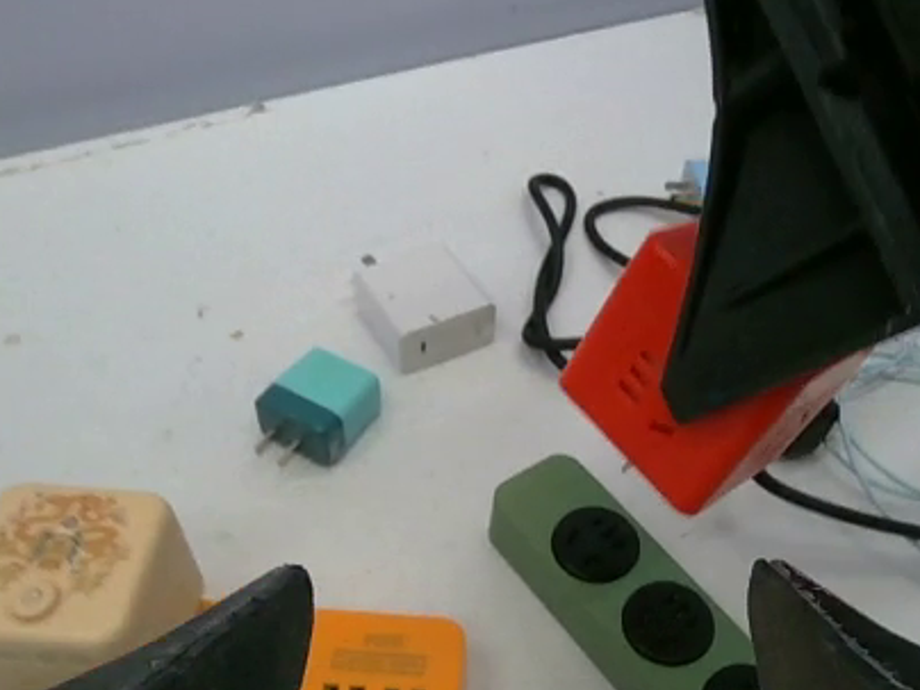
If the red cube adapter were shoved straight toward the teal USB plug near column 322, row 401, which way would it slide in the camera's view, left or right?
Left.
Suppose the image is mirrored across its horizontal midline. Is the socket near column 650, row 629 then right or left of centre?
Right.
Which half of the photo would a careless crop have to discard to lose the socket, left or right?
Right.
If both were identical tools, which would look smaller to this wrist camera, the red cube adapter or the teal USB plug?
The teal USB plug.
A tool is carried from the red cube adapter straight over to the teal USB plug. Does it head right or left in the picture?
Left.
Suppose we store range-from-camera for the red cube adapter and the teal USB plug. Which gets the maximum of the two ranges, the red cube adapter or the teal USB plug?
The teal USB plug.
